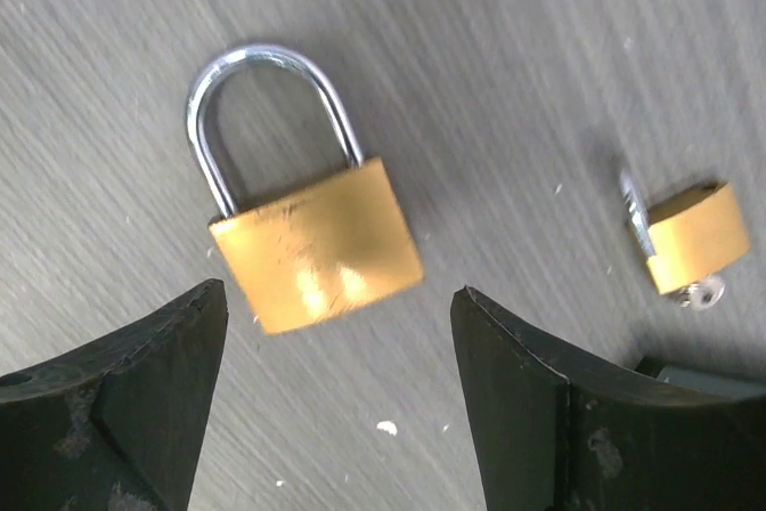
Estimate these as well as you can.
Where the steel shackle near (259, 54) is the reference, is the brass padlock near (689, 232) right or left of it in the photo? Right.
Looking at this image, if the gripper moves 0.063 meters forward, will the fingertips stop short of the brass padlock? No.
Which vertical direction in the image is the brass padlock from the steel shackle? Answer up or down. Down.
